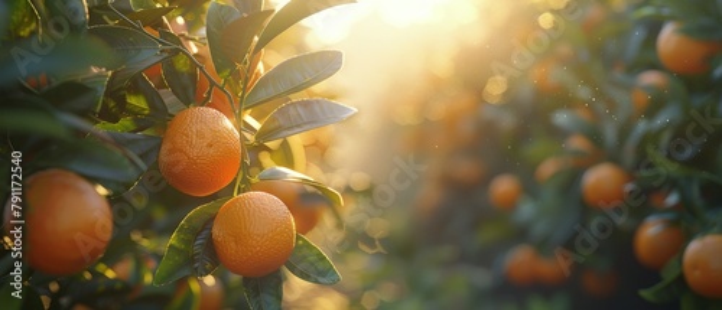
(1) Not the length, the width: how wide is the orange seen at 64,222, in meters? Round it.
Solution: Around 0.07 meters across.
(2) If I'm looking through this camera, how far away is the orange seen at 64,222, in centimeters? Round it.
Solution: Roughly 85 centimeters.
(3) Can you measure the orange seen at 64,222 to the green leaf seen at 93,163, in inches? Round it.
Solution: They're about 2 inches apart.
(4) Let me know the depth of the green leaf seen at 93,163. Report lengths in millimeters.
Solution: The camera is 824 millimeters from the green leaf seen at 93,163.
